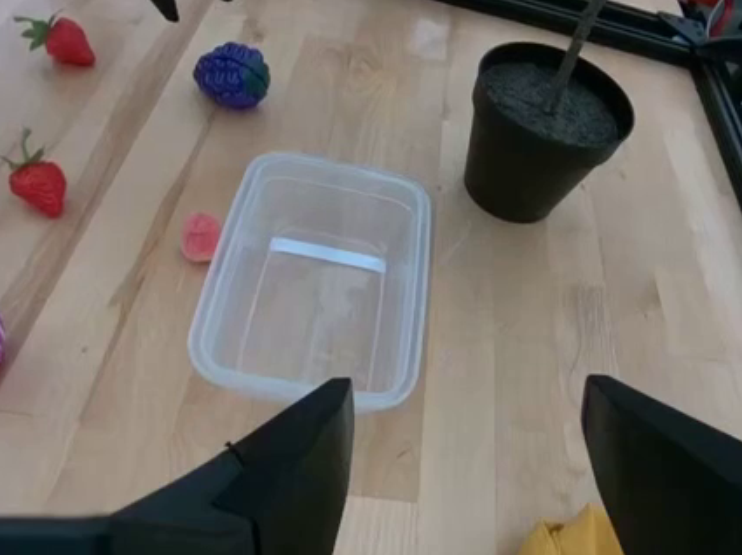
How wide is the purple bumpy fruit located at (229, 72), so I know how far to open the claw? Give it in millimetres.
56 mm
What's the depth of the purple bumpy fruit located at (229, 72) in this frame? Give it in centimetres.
43.2 cm
